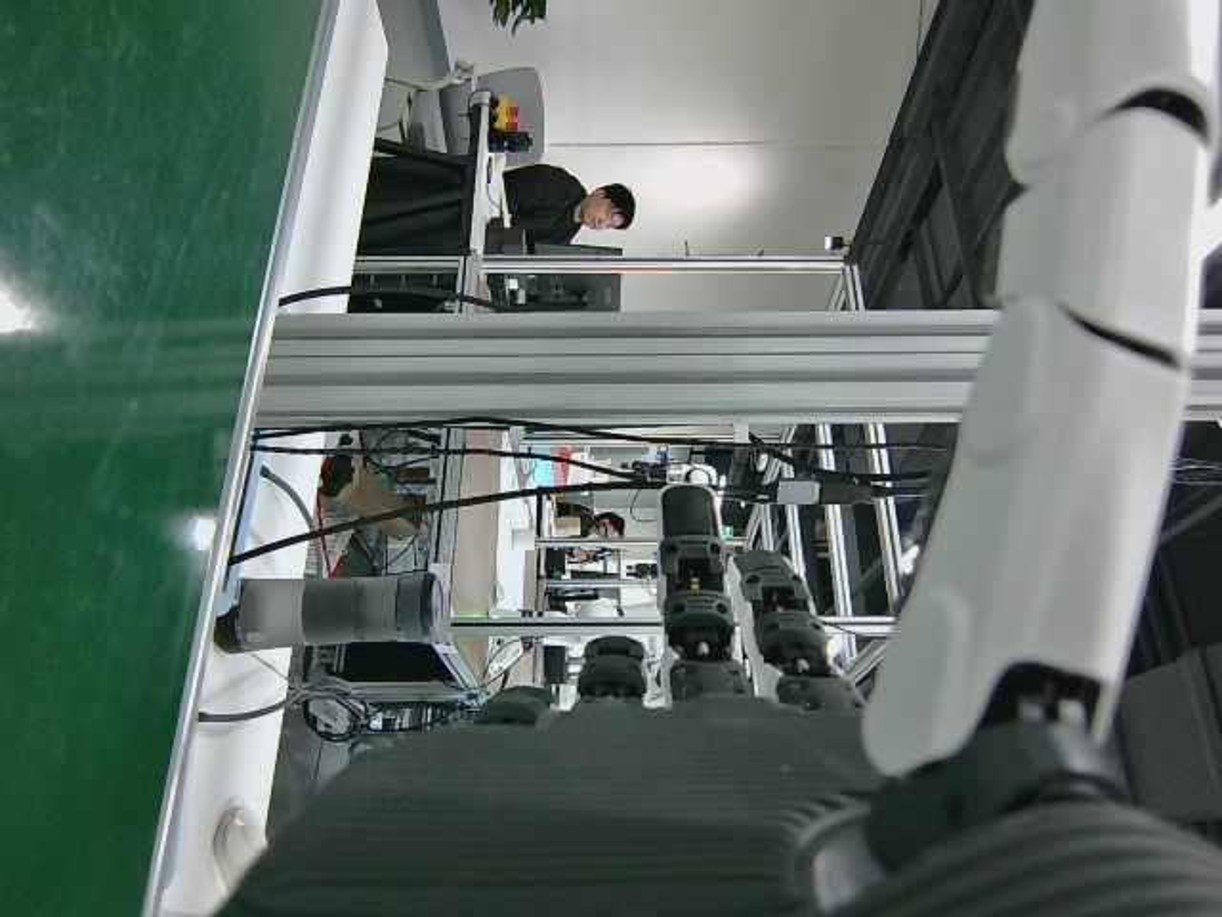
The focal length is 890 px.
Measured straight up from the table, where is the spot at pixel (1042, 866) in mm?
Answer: 165 mm
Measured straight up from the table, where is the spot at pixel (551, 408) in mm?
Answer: 103 mm
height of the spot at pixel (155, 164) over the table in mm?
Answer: 0 mm
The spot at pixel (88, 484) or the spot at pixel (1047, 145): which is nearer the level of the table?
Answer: the spot at pixel (88, 484)
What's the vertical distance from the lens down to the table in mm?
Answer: 134 mm
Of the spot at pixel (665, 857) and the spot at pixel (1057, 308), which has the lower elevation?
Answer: the spot at pixel (665, 857)
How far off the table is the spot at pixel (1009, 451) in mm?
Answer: 166 mm
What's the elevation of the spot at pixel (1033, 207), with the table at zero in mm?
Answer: 172 mm
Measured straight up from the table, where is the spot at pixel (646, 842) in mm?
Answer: 137 mm
